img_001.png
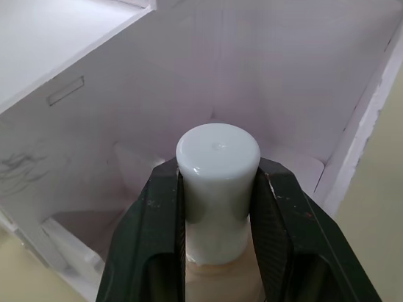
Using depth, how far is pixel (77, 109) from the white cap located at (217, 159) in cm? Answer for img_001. 7.7
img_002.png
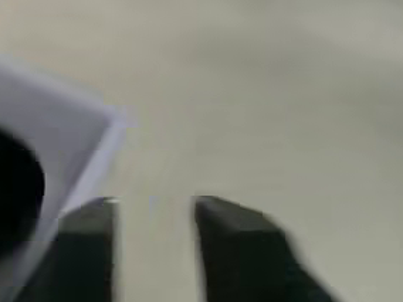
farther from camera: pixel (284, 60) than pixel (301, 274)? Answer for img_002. yes
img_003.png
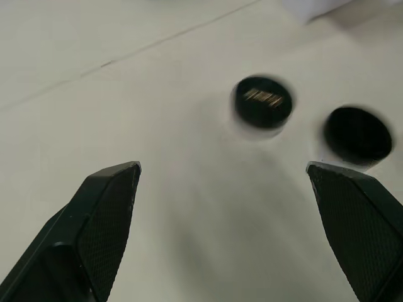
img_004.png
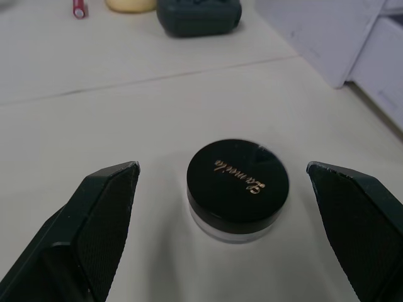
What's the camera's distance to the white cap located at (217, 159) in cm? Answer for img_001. 8.1
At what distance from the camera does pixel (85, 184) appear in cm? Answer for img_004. 7.0
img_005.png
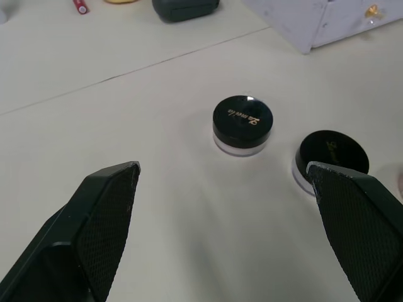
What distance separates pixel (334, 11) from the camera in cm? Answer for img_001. 16.7
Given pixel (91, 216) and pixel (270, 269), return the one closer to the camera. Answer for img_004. pixel (91, 216)
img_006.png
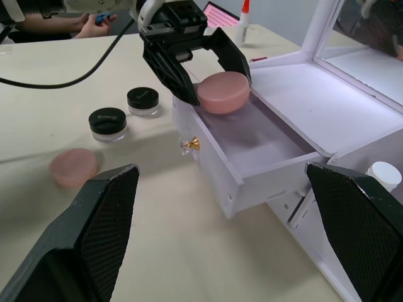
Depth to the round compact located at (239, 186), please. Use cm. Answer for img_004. 12.3
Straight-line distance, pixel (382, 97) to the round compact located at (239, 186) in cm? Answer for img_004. 15.0
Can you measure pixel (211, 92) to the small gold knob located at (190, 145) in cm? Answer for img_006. 5.4
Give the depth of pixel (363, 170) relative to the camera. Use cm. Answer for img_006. 23.4
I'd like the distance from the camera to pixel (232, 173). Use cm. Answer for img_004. 12.7
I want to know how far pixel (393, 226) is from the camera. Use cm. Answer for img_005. 5.8
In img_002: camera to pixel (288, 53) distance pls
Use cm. 36.8
